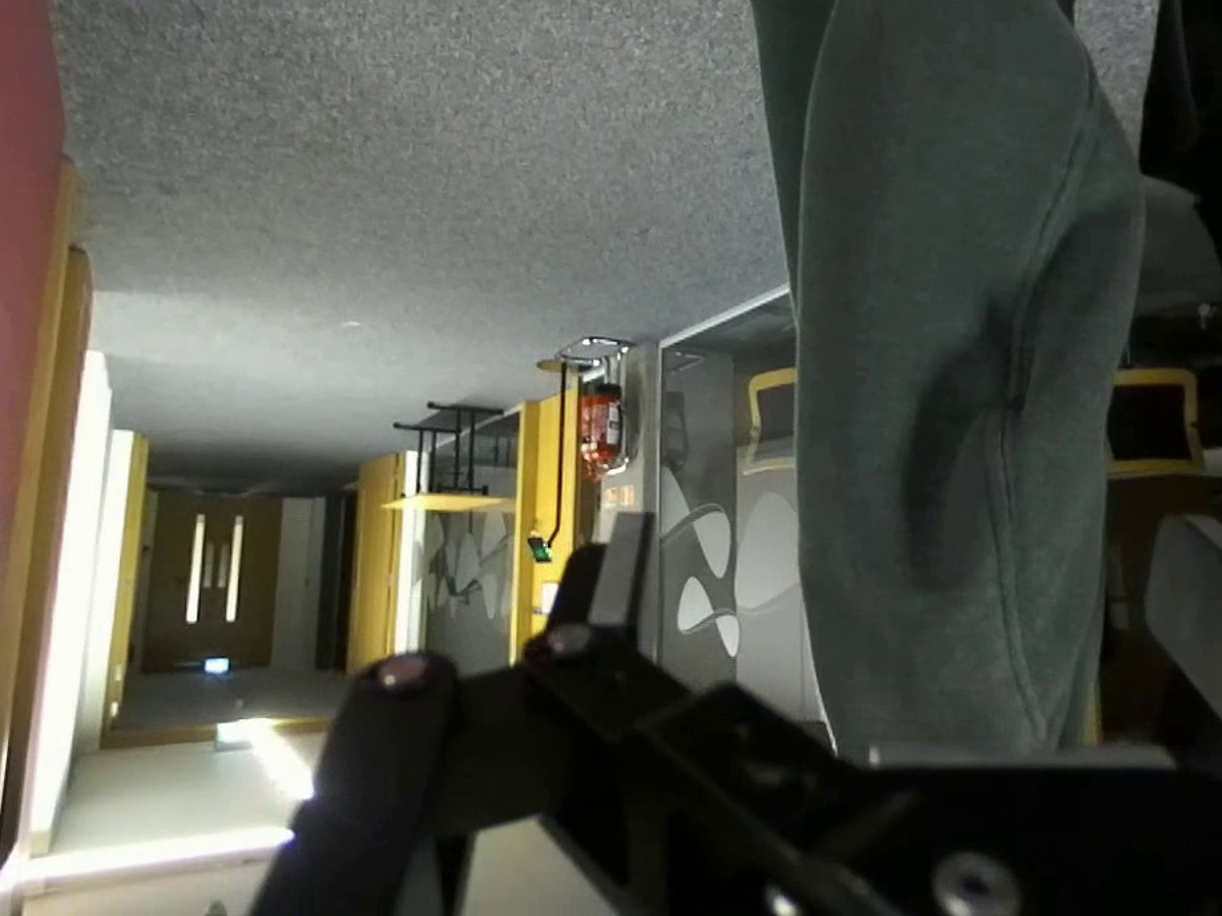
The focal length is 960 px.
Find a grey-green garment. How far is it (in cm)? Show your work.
Location: (955, 160)
Endpoints: (798, 365), (1124, 336)
Apparent size = √((1124 − 798)² + (365 − 336)²) = 327 px
True size ≈ 8.8 cm
Distance from the camera = focal length × true size ÷ apparent size = 960 × 8.8 ÷ 327 = 25.8 cm
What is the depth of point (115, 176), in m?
3.12
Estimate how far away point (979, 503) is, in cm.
24.6
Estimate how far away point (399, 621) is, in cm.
710.6
